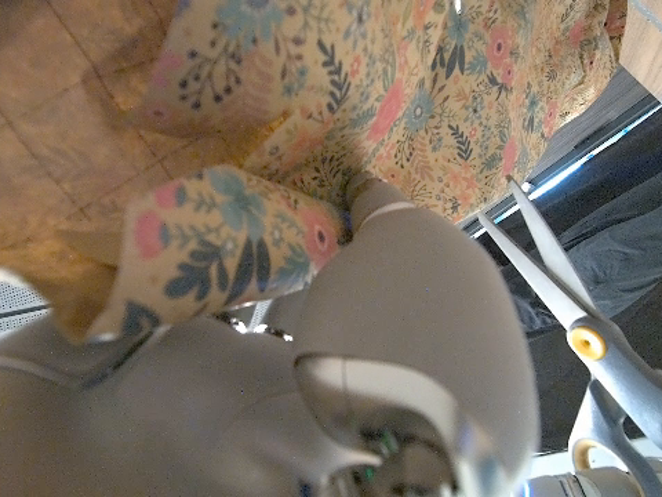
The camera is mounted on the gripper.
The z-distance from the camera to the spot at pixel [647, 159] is 133.7cm.
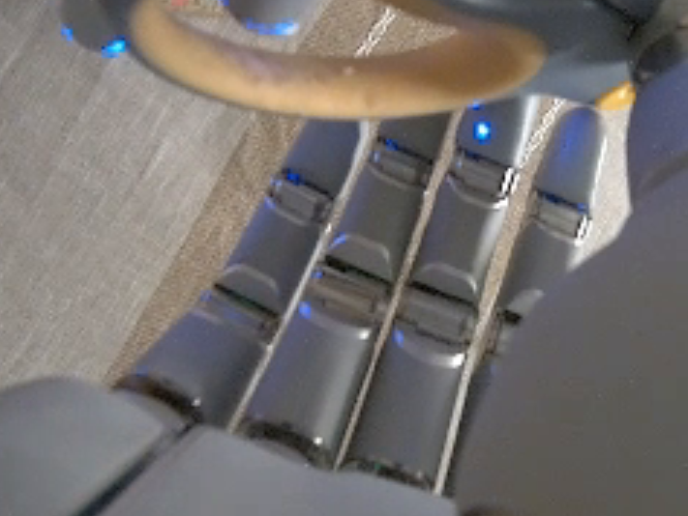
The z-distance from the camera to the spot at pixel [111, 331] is 67.3cm.
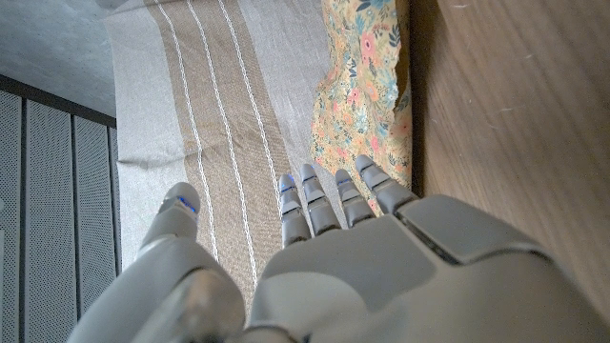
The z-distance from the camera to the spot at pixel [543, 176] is 11.0cm.
